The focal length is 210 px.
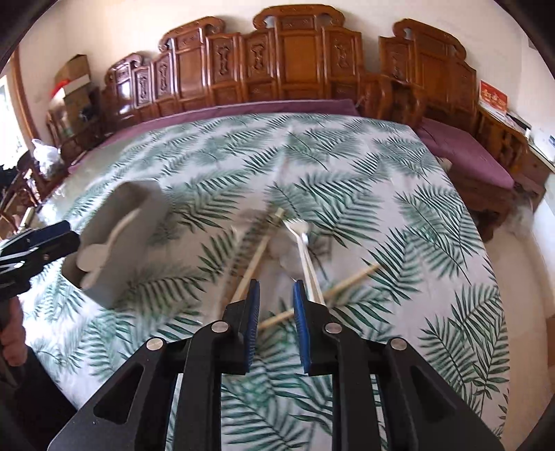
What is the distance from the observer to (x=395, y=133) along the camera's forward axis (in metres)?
0.467

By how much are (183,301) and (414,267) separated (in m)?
0.277

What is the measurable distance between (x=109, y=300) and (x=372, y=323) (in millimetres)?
316

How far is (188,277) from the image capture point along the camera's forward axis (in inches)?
9.48

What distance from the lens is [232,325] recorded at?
0.270 feet

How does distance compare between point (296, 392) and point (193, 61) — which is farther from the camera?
point (193, 61)

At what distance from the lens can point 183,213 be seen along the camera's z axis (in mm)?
318

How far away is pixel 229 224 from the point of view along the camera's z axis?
29.1cm

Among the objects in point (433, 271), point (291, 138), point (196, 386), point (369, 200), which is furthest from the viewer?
point (291, 138)

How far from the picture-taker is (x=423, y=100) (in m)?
0.480

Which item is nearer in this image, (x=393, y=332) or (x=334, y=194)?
(x=393, y=332)

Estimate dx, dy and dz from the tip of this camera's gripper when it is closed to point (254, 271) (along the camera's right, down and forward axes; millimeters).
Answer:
(-25, 5, 110)

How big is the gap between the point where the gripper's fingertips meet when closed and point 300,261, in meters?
0.115

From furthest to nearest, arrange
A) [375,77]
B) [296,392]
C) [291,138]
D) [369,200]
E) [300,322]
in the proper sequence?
[375,77] > [291,138] > [369,200] > [296,392] > [300,322]

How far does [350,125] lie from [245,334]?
0.572 m

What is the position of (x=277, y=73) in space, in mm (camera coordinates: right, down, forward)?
(6, -921, 968)

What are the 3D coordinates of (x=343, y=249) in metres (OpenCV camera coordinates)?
(0.081, 0.018, 0.248)

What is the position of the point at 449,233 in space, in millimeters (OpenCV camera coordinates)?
(262, -1, 245)

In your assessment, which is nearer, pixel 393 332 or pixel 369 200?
pixel 393 332

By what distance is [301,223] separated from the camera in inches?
10.19

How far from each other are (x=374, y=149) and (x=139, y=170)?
1.853 ft

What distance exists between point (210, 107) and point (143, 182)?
1.139 m

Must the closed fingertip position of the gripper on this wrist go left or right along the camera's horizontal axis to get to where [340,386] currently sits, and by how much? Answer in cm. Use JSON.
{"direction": "right", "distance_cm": 1.8}

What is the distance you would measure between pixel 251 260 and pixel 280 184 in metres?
0.146

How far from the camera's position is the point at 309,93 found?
101.1 centimetres

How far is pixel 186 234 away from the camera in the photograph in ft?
0.941

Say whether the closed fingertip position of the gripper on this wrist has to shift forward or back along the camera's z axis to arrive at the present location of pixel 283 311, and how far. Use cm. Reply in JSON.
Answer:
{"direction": "forward", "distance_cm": 7.8}
